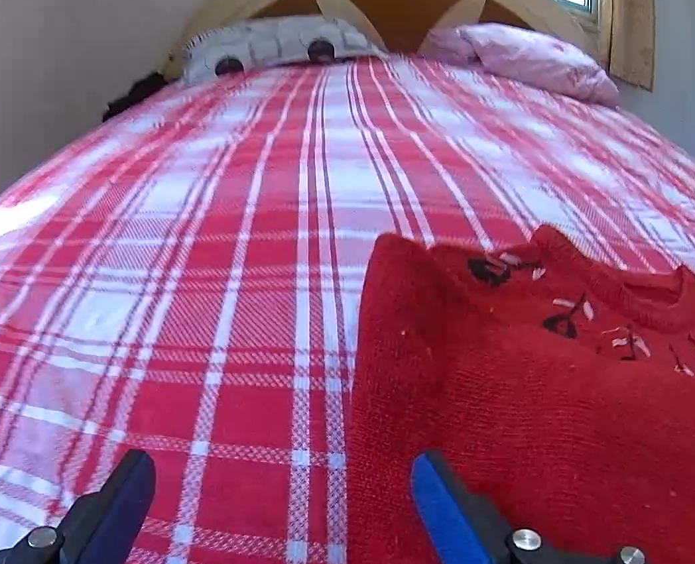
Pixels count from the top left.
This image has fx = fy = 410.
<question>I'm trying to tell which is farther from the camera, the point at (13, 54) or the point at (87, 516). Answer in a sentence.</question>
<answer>That's the point at (13, 54).</answer>
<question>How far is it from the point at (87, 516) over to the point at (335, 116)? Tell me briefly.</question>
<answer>Roughly 58.6 cm in a straight line.</answer>
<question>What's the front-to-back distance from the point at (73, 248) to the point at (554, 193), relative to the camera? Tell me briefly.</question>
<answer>Roughly 8.8 cm.</answer>
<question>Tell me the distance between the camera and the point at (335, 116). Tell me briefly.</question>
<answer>About 56.8 cm.</answer>
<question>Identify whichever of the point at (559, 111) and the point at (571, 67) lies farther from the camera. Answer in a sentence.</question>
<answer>The point at (571, 67) lies farther out.</answer>
